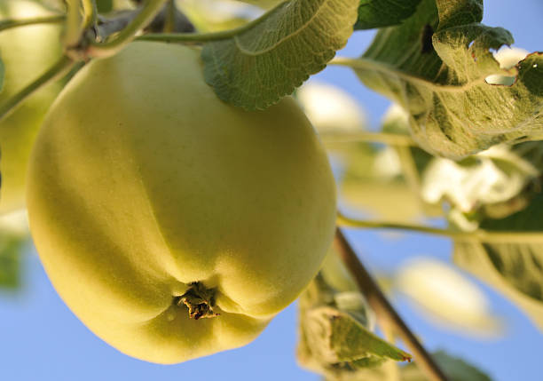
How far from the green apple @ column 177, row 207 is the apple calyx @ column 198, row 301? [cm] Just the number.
2.7
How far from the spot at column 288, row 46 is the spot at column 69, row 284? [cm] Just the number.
7.9
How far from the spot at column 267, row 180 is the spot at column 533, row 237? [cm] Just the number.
11.7
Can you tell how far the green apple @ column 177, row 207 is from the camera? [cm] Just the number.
21.3
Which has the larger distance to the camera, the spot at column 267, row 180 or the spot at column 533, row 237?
spot at column 533, row 237
